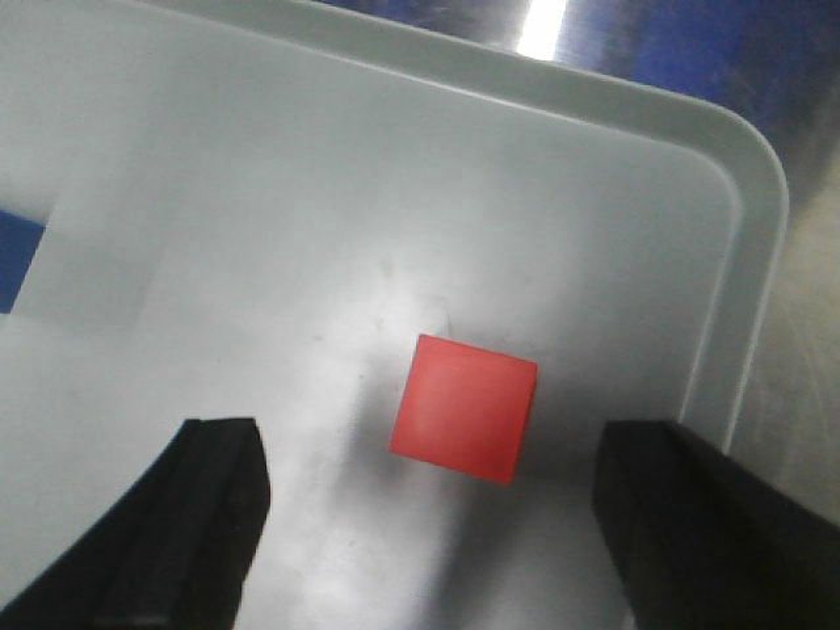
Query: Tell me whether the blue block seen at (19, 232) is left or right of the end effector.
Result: From what I can see, left.
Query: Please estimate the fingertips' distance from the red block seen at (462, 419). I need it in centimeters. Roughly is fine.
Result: My estimate: 6 centimeters.
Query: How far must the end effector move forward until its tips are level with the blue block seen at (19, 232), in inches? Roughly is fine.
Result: 6 inches along the approach axis.
